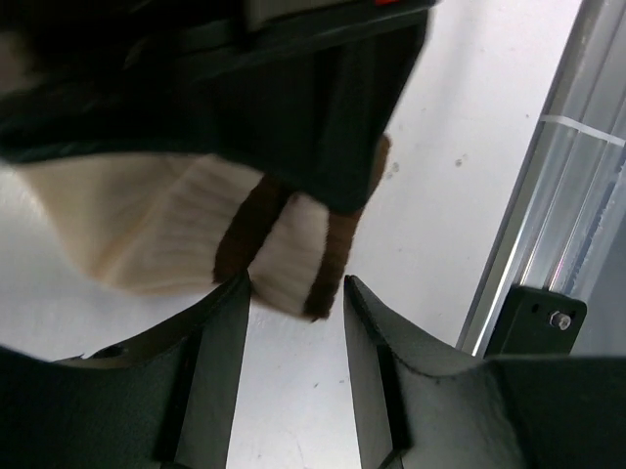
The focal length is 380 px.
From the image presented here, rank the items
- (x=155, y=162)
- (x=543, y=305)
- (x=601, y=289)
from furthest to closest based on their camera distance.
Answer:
1. (x=601, y=289)
2. (x=543, y=305)
3. (x=155, y=162)

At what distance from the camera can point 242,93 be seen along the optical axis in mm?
95

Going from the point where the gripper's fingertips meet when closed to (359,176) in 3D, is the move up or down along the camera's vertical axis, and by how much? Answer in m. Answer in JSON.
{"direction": "up", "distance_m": 0.040}

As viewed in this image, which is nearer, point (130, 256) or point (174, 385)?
point (174, 385)

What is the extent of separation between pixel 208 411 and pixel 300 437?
0.14 m

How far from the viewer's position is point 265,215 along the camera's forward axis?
0.16 meters

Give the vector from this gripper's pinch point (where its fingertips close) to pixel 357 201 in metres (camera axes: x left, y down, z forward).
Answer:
(-0.024, -0.032, 0.003)

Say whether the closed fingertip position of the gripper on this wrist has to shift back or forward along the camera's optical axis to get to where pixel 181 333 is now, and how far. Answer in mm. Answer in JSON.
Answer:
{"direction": "back", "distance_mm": 63}

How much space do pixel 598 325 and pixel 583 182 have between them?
115 millimetres

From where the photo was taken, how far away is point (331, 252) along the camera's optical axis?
0.16 meters

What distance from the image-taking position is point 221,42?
0.242 feet

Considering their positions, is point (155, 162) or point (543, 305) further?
point (543, 305)

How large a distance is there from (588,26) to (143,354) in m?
0.27

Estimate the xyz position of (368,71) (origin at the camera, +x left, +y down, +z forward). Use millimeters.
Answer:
(-16, -47, 109)

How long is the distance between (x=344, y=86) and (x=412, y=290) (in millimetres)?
135

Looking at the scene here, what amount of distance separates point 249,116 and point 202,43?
2.9 cm

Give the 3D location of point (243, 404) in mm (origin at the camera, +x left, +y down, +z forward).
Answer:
(34, 83, 189)

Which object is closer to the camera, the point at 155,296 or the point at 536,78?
the point at 155,296

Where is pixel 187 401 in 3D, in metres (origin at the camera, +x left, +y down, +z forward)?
(0.025, 0.033, 0.076)

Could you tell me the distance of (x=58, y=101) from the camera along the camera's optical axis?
0.213ft

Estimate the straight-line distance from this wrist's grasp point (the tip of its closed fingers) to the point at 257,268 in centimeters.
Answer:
2.1

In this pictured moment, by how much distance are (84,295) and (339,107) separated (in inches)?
4.76

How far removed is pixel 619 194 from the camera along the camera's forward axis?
24.9 cm

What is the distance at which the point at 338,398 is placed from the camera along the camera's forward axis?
0.693 feet

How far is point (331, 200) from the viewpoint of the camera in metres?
0.14

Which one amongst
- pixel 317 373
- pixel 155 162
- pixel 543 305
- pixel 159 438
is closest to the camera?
pixel 159 438

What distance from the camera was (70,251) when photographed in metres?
0.14
